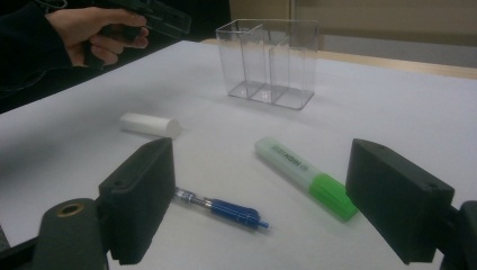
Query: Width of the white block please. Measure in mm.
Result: Approximately 24 millimeters.
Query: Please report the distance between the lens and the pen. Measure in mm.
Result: Around 209 millimeters.
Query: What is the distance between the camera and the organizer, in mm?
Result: Its depth is about 314 millimeters.
